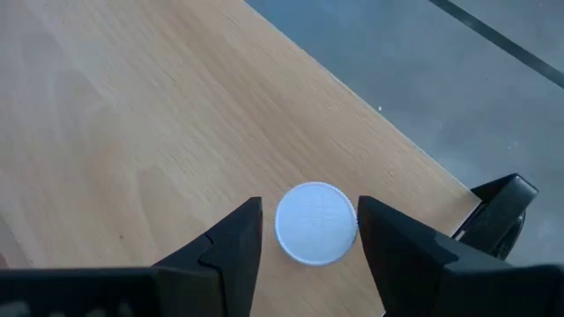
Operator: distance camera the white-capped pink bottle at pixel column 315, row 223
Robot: 3.6 inches.
